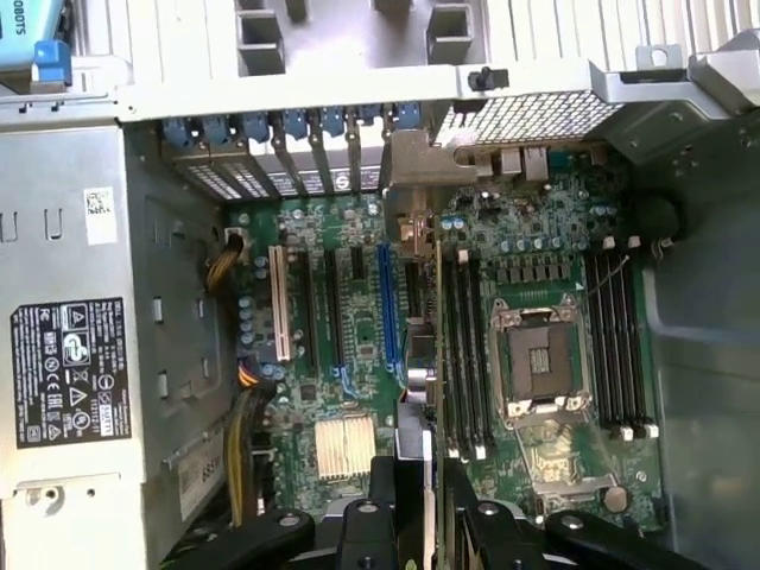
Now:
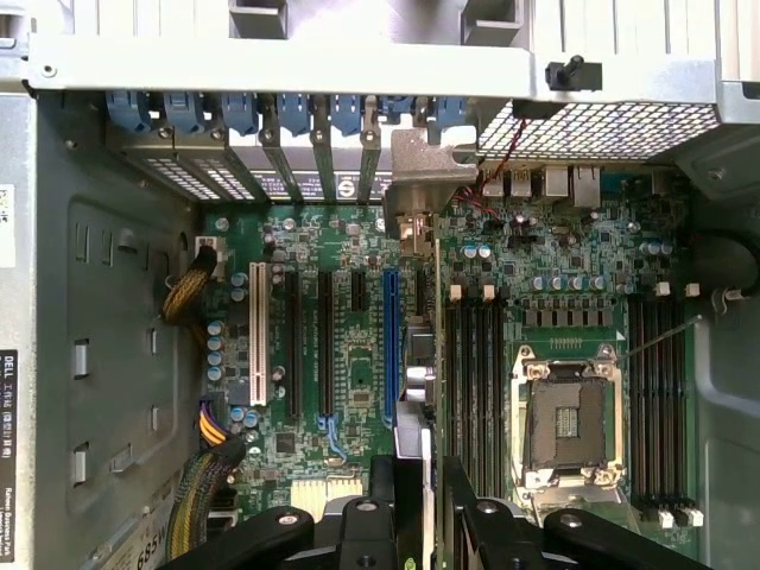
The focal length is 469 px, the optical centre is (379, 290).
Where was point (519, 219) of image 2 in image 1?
[484, 194]
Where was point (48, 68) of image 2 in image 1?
[130, 107]
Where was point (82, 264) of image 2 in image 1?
[153, 242]
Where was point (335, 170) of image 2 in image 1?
[331, 168]
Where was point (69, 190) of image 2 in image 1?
[144, 191]
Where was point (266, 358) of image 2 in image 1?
[287, 322]
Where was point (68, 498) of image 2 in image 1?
[158, 405]
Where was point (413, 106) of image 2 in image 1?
[382, 110]
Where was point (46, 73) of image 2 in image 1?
[130, 111]
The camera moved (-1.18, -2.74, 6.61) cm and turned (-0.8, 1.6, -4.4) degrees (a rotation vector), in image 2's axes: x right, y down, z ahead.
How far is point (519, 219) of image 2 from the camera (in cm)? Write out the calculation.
In image 1: (484, 194)
Lens distortion: small
With the camera's turn undone = (484, 194) rotated by (0.8, -1.6, 4.4) degrees = (478, 196)
Parallax in x = 478 − 519 = -41 px
Pixels from centre = 478 − 379 = 99 px
Depth = (focal length × move right − pixels from centre × move ahead) / parallax = (469 × (-1.18) − 99 × 6.61) / (-41) = (-553.42 − 654.39) / (-41) = -1207.81 / (-41) = 29.5 cm
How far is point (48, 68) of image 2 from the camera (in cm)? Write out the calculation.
In image 1: (130, 107)
Lens distortion: small
With the camera's turn undone = (130, 107) rotated by (0.8, -1.6, 4.4) degrees = (127, 77)
Parallax in x = 127 − 48 = 79 px
Pixels from centre = 127 − 379 = -252 px
Depth = (focal length × move right − pixels from centre × move ahead) / parallax = (469 × (-1.18) − (-252) × 6.61) / 79 = (-553.42 − (-1665.72)) / 79 = 1112.3 / 79 = 14.1 cm
